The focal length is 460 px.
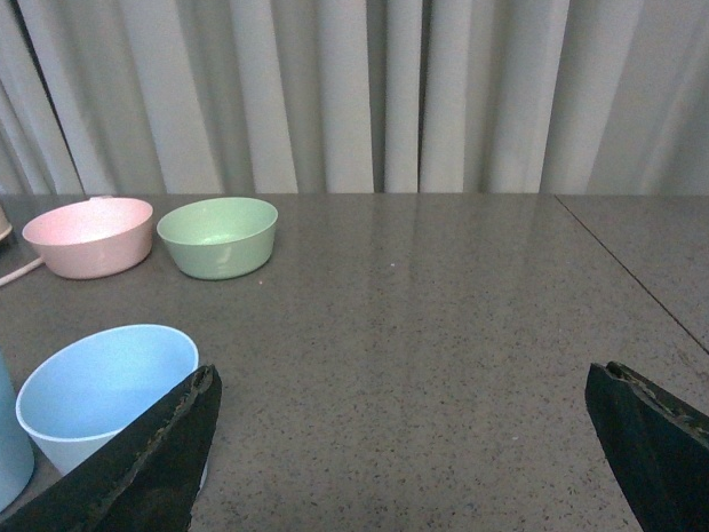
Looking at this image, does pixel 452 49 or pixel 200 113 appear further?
pixel 200 113

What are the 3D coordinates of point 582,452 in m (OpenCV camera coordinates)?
(0.134, 0.109, 0.263)

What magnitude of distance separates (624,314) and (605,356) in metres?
0.069

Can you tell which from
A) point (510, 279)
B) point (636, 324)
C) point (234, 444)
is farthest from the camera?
point (510, 279)

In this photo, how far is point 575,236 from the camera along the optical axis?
52.2 centimetres

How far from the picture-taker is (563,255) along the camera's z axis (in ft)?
1.578

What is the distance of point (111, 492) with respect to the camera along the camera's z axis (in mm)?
62

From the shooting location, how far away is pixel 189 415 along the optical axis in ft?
0.271

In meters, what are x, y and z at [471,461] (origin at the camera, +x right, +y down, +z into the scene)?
(0.068, 0.113, 0.260)

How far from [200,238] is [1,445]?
302mm

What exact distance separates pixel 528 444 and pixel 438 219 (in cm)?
33.8

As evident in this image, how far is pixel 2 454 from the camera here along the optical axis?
0.748 ft

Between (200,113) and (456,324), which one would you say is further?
(200,113)

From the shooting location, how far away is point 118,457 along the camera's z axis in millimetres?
69

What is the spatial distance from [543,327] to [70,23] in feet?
2.158

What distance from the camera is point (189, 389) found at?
8.6 cm

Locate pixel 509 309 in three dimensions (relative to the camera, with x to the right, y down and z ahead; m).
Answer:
(0.134, 0.038, 0.394)

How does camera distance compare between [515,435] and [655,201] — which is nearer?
[515,435]

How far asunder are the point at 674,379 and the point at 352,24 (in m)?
0.498

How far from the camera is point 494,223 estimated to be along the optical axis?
1.806 ft

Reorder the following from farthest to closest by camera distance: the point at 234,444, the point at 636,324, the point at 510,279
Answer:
the point at 510,279 → the point at 636,324 → the point at 234,444

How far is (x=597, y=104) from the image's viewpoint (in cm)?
59.2

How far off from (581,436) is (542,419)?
0.023 meters
